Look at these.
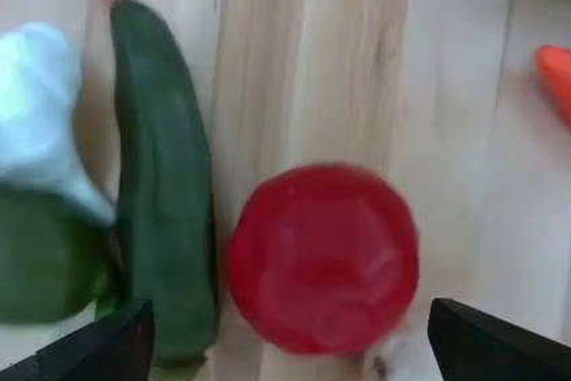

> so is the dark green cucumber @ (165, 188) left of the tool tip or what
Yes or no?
yes
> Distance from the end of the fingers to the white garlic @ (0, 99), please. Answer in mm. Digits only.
106
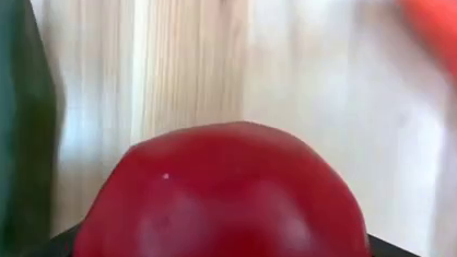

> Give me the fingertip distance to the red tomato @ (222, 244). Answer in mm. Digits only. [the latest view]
47
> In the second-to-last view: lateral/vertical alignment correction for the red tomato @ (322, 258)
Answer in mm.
right by 10, then up by 9
